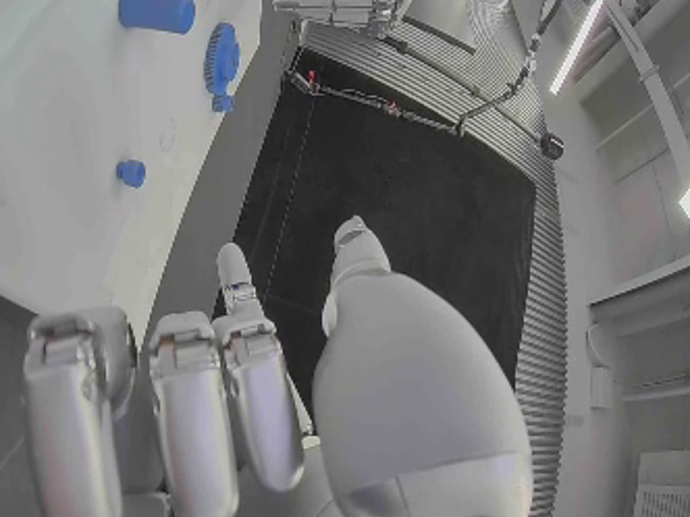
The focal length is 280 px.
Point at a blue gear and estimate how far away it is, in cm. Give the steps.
Location: (221, 63)
Edges: (214, 106), (228, 24)
Span in the image = sqrt((228 - 214)^2 + (106 - 24)^2) = 83 px
Physical span: about 7.7 cm
Distance = focal length * physical span / span in the image = 280 * 7.7 / 83 = 26.0 cm
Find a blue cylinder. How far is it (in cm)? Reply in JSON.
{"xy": [148, 11], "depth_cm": 9.6}
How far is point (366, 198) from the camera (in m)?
1.162
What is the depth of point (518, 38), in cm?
167.6
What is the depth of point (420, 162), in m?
1.204
